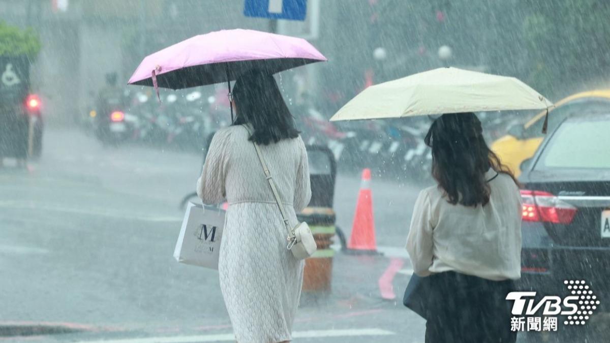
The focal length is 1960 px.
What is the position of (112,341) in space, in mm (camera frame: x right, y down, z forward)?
(-1322, 1170, 13437)

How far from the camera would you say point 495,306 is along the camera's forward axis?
25.5 feet

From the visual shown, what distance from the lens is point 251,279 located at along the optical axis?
8.48m

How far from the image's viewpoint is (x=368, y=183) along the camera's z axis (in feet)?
70.7

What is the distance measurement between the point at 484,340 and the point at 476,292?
22 cm

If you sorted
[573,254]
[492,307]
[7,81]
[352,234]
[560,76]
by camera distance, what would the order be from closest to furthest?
[492,307]
[573,254]
[352,234]
[7,81]
[560,76]

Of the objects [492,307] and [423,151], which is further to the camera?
[423,151]

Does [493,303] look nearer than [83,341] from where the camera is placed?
Yes

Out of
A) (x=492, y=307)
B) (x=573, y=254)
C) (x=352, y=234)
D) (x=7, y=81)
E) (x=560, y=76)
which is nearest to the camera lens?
(x=492, y=307)

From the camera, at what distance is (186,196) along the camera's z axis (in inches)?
1012

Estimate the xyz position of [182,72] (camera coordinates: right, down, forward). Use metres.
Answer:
(-0.61, -0.49, 9.80)

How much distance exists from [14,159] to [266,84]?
2851 cm

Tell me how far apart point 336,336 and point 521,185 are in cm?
592

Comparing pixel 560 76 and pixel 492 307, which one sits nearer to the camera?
pixel 492 307

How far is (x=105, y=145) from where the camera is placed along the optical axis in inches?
1987

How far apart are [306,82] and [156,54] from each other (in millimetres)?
56957

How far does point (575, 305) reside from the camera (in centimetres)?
1232

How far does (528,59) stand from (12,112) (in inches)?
703

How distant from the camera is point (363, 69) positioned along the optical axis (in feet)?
209

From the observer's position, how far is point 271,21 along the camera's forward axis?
16.2 metres

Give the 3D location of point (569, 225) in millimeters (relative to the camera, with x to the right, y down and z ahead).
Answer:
(1606, 327, 11875)

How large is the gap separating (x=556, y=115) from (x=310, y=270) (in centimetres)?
1017

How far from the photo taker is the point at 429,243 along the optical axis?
7.84 metres
